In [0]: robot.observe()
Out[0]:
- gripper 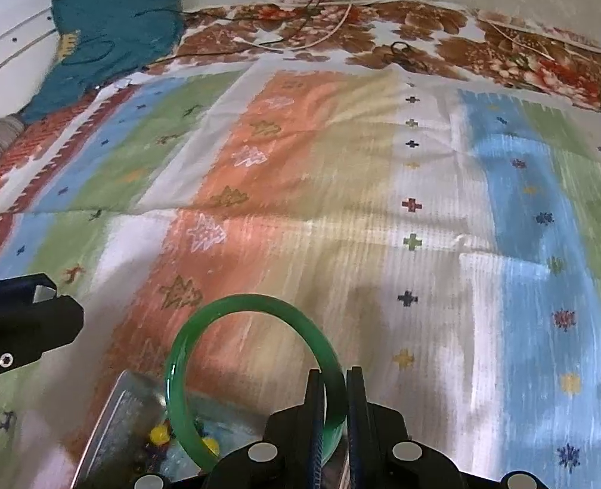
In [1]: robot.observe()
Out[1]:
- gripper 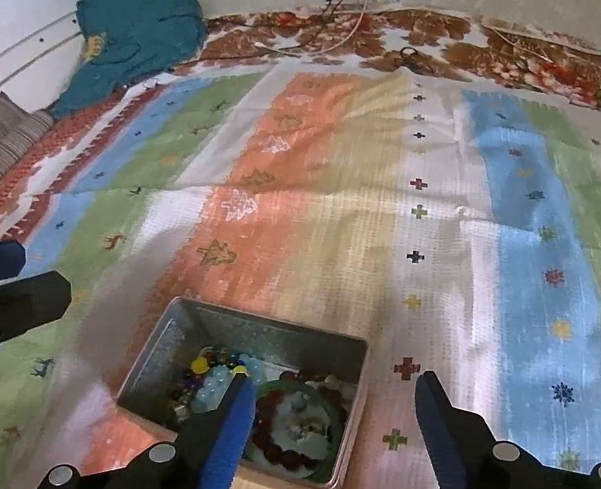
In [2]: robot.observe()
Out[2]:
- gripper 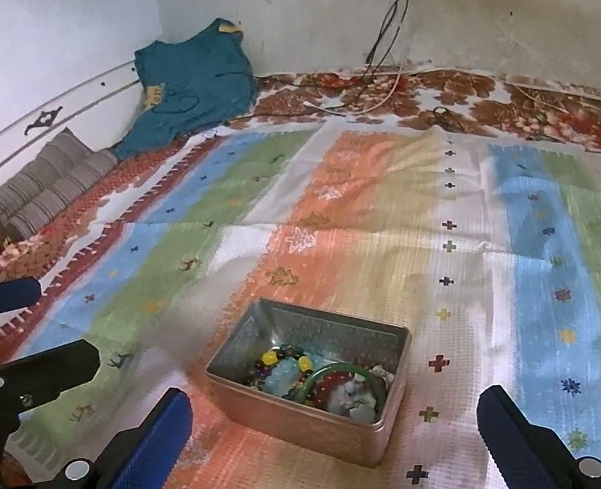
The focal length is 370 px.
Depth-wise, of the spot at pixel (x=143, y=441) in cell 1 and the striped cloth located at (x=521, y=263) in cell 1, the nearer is the spot at pixel (x=143, y=441) in cell 1.
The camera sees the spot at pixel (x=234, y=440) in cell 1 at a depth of 9 cm.
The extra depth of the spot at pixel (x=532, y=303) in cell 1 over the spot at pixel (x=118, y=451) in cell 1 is 5 cm.
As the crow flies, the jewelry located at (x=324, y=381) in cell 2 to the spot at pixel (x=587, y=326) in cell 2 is 29 cm.
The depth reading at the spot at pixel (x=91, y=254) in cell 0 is 34 cm.
